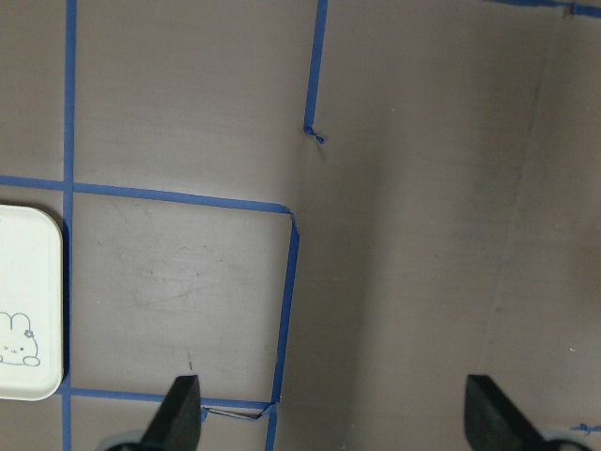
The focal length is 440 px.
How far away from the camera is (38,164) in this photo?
445 mm

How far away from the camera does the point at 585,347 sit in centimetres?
52.5

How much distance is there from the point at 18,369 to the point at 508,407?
538mm

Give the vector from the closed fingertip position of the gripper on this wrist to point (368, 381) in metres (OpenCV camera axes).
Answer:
(0.066, 0.125, 0.358)

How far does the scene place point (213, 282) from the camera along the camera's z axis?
481 mm

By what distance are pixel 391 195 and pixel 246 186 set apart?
0.156 meters

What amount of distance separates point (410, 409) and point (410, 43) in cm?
41.7

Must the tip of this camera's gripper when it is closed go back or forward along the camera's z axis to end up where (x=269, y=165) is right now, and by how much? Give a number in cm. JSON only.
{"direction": "forward", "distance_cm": 29.8}

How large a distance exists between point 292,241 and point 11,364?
0.345 metres

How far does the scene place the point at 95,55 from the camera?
426 mm

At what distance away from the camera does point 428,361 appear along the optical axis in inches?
20.35

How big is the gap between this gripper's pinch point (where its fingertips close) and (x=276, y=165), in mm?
325

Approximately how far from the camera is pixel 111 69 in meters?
0.430

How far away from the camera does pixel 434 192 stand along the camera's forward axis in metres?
0.473

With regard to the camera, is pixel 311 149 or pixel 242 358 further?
pixel 242 358

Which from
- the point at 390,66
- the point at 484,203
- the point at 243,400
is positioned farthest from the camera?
the point at 243,400

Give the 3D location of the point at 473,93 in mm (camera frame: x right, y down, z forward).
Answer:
(178, -139, 453)

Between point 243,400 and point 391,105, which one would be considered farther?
point 243,400

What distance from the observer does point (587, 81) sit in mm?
458

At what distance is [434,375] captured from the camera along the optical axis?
52.1 centimetres

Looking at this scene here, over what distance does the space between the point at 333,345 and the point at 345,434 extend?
12.0 cm

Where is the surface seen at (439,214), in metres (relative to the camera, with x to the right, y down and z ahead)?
(0.150, -0.014, 0.479)

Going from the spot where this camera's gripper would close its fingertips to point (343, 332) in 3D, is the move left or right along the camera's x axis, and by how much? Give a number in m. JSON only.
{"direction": "right", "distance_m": 0.034}

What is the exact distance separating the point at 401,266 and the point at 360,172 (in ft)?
0.382

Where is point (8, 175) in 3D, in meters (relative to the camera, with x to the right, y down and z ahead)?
(-0.302, -0.053, 0.445)

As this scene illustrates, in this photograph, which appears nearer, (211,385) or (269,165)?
(269,165)

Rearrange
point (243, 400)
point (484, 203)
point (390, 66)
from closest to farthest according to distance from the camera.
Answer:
point (390, 66) → point (484, 203) → point (243, 400)
